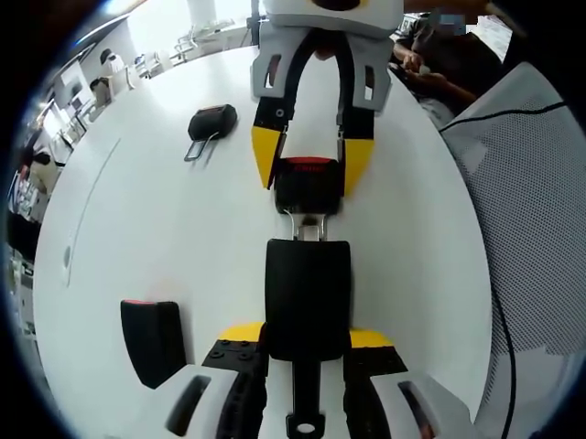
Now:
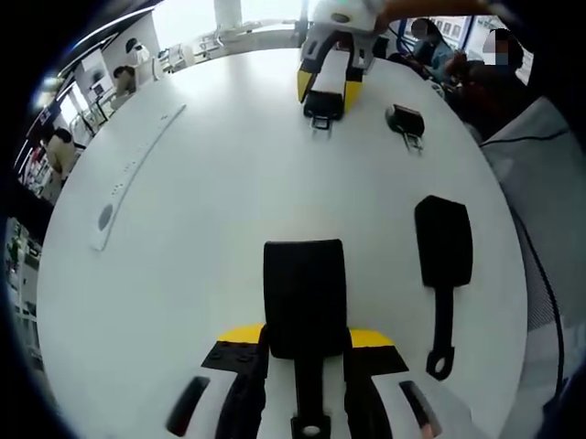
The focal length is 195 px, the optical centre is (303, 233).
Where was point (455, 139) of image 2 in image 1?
[400, 126]
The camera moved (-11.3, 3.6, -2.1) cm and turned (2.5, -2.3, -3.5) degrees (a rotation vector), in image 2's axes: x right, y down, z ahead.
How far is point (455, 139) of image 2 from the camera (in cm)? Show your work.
Same point in image 1: (400, 126)
Lens distortion: too large to triangulate
Depth ≈ 22.1 cm
